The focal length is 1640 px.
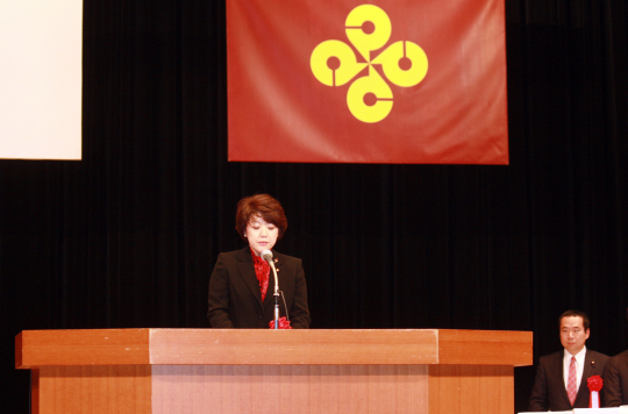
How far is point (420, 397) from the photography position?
158 inches

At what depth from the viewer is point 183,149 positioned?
9.91m

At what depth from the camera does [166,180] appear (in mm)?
9850

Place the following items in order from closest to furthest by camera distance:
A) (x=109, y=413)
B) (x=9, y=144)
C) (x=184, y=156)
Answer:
(x=109, y=413), (x=9, y=144), (x=184, y=156)

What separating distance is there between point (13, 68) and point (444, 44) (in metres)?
2.16

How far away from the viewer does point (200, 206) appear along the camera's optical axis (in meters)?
9.88

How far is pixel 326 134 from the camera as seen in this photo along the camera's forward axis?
26.8ft

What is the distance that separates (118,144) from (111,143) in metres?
0.04

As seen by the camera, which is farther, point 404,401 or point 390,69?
point 390,69

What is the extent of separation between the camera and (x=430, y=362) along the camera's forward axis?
13.1ft

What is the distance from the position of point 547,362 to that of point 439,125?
170 cm

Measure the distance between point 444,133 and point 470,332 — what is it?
428 cm

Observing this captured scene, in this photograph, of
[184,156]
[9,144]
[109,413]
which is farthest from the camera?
[184,156]

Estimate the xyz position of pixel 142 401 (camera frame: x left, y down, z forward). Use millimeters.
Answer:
(409, 465, 3920)

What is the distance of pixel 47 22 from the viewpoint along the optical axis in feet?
25.7

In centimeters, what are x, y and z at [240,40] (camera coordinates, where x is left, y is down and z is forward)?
(36, -82, 804)

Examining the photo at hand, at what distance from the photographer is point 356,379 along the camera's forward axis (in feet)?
13.3

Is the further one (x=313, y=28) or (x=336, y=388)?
(x=313, y=28)

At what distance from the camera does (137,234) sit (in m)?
9.74

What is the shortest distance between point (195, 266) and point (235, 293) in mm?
3691

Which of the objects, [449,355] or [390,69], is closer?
[449,355]

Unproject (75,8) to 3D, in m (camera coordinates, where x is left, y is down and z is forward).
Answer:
(1.15, -0.95, 7.86)

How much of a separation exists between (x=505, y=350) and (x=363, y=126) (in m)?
4.16
